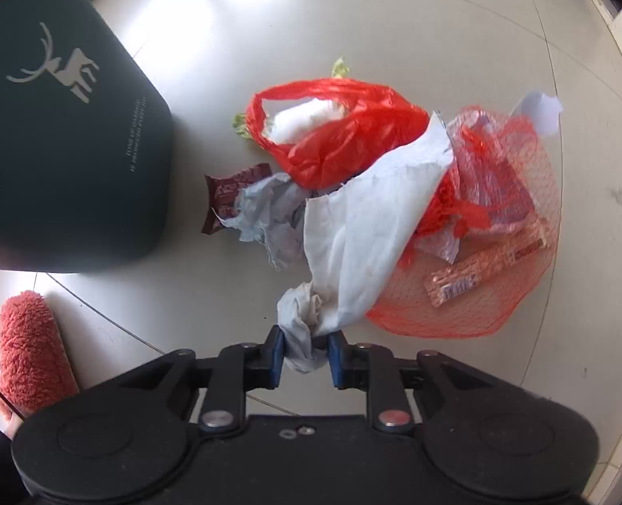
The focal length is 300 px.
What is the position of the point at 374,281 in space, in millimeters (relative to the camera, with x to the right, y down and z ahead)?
(23, 10, 107)

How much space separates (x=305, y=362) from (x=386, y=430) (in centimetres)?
7.0

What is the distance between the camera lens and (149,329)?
9.83 inches

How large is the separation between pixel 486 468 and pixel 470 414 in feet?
0.058

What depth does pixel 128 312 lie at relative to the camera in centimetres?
25.4

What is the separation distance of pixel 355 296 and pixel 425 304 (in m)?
0.138

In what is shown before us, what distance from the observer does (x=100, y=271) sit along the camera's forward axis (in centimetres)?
26.1

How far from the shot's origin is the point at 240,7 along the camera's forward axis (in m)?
0.295

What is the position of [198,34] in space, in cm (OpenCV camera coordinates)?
(-14.4, -28.6, 29.5)

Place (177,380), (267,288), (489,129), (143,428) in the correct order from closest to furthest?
1. (143,428)
2. (177,380)
3. (489,129)
4. (267,288)

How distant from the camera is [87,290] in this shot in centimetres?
26.1

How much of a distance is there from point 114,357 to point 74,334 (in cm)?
7.1

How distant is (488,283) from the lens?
0.712 feet

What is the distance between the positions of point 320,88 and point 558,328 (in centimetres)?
31.4

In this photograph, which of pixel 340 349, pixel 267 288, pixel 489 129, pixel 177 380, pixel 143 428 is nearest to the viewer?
pixel 143 428

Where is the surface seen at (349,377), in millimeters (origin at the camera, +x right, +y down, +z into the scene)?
(12, 40, 91)

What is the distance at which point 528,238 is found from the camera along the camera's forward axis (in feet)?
0.703

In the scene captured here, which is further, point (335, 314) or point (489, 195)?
point (489, 195)

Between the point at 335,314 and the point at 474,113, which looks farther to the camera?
the point at 474,113

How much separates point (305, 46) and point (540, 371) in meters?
0.417

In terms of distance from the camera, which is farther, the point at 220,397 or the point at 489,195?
the point at 489,195

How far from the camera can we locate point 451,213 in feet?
0.631

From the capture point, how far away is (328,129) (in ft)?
0.622
